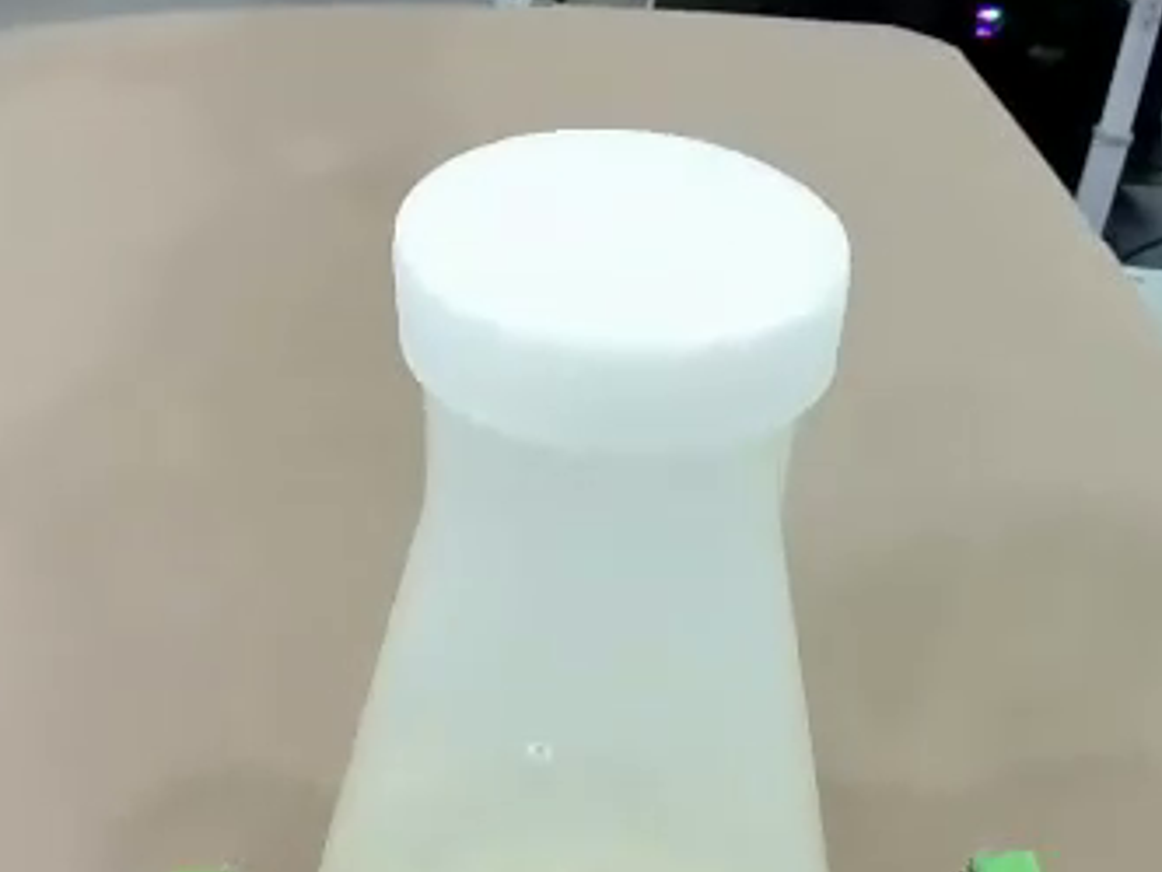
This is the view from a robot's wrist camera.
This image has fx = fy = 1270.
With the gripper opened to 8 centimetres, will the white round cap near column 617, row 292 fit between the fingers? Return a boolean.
true
